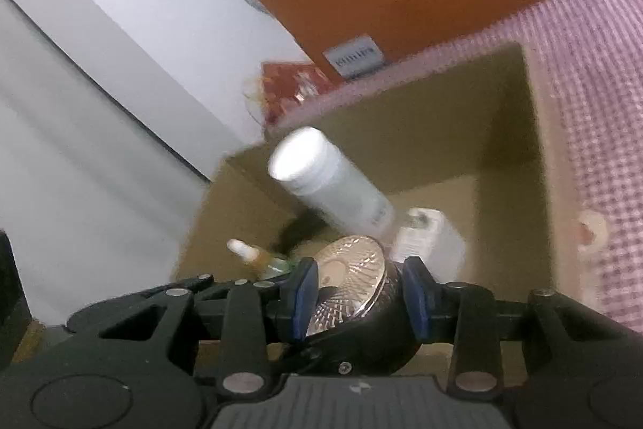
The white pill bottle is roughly 44 mm across.
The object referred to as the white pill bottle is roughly 113 mm long.
